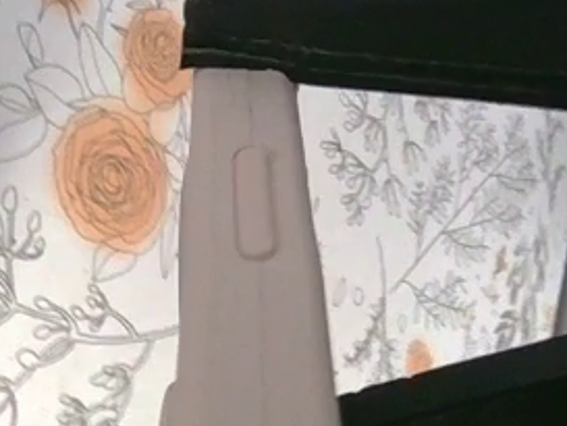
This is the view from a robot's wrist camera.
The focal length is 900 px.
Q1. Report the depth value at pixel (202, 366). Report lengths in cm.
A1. ~6.6cm.

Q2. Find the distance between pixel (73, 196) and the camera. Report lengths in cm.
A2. ~22.5cm.

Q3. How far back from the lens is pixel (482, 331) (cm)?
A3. ~39.4cm.

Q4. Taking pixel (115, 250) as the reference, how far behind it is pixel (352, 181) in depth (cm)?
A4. ~9.2cm.

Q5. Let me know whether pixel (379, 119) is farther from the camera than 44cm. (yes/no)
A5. No.

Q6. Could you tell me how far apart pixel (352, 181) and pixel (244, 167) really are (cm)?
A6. ~23.9cm.

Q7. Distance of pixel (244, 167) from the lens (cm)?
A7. ~8.8cm.

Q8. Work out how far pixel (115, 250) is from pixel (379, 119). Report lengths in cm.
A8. ~14.3cm.

